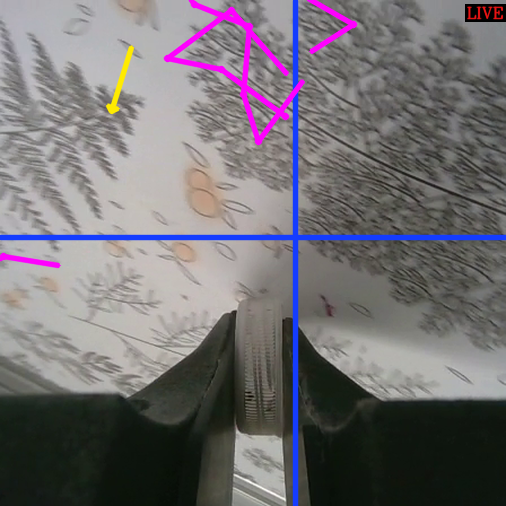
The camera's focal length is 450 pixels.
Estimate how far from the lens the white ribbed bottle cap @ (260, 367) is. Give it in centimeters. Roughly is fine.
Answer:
13
